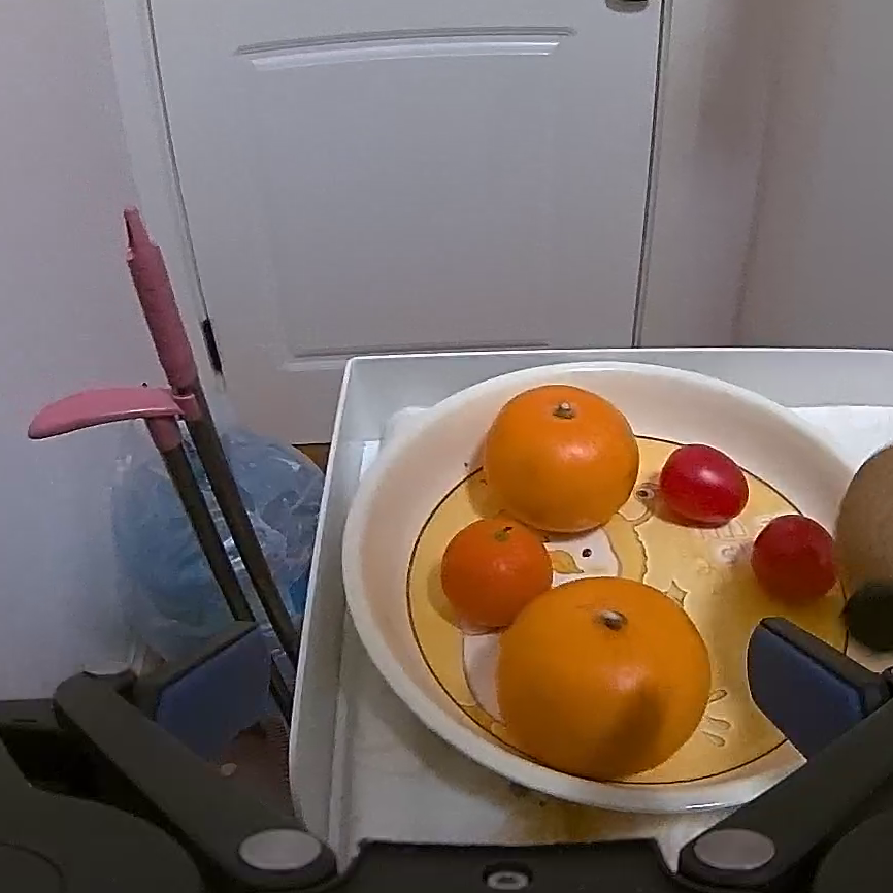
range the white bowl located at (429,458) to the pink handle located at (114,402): 26.1 centimeters
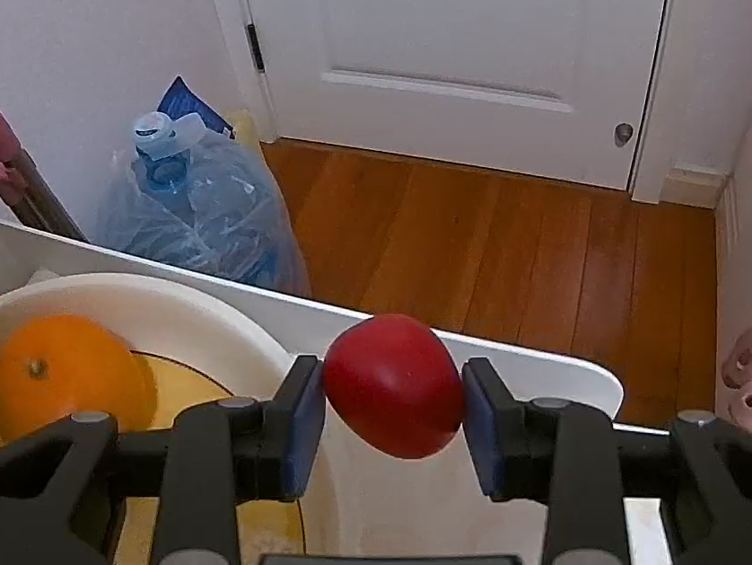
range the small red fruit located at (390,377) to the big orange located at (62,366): 12.9 centimeters
